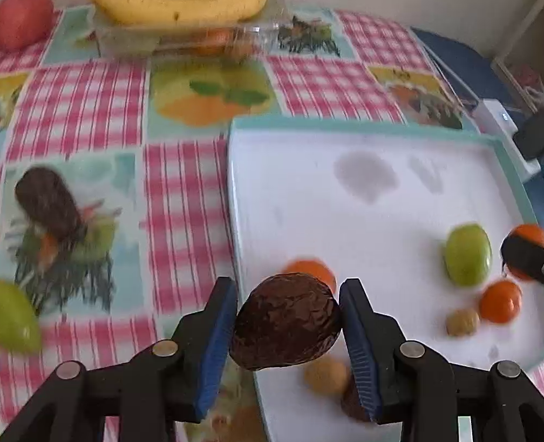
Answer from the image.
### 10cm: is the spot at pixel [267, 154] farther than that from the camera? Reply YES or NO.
YES.

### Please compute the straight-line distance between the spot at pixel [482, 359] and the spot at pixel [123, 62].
~41.6cm.

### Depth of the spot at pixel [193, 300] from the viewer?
~19.7cm.

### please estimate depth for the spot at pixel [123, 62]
~27.2cm.

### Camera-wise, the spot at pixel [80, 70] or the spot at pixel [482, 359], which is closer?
The spot at pixel [482, 359].

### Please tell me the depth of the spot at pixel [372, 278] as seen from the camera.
~22.3cm.

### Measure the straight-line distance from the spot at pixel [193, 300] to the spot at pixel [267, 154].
~11.8cm.

